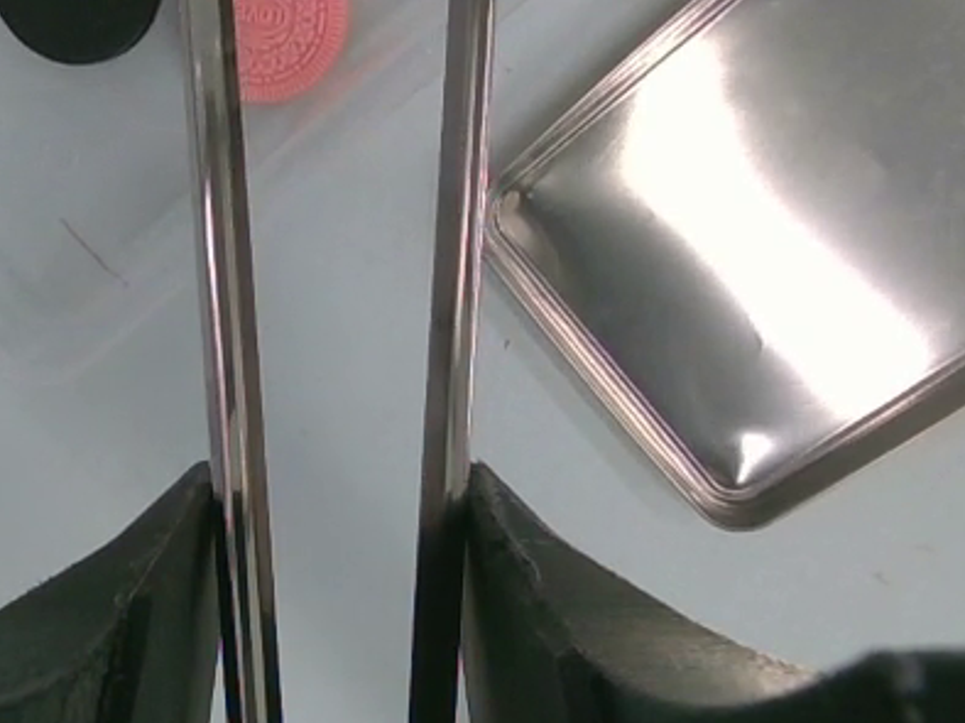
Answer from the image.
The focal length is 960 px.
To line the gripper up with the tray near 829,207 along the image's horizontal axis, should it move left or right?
right

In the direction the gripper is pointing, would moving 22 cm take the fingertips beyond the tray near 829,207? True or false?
true

